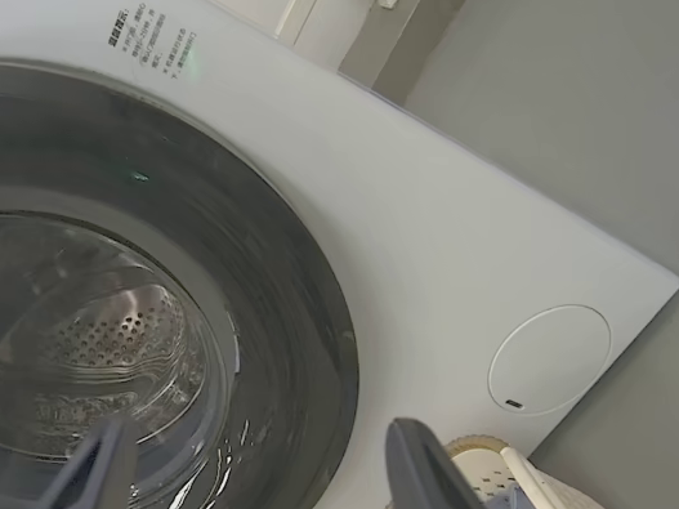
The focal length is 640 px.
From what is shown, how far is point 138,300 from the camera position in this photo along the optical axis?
0.486 meters

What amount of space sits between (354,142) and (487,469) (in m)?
0.276

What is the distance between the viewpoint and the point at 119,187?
1.230 ft

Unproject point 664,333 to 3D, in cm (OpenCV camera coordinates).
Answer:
(26.2, 6.6, 56.5)

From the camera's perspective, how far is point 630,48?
0.751 metres

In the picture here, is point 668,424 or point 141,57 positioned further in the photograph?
point 668,424

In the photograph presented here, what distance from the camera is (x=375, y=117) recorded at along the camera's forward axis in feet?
1.391

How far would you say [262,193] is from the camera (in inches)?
15.41

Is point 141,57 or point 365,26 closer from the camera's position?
point 141,57

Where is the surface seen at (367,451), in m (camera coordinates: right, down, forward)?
(0.024, 0.167, 0.541)

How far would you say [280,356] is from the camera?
441 millimetres

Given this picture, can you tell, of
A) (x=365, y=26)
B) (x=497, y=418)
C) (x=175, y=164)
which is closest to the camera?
(x=175, y=164)

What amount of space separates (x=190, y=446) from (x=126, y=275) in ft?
0.519

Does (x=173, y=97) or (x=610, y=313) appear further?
(x=610, y=313)

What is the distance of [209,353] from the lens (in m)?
0.474

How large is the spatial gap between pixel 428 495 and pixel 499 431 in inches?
19.88

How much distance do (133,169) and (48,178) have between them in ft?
0.169

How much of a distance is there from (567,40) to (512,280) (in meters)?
0.467

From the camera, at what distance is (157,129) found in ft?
1.192

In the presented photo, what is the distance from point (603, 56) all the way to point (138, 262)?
0.586 m

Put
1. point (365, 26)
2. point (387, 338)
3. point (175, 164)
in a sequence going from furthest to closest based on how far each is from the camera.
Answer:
point (365, 26) > point (387, 338) > point (175, 164)

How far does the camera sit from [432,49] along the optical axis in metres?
1.168

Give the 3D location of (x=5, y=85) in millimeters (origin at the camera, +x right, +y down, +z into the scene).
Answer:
(-181, -93, 338)
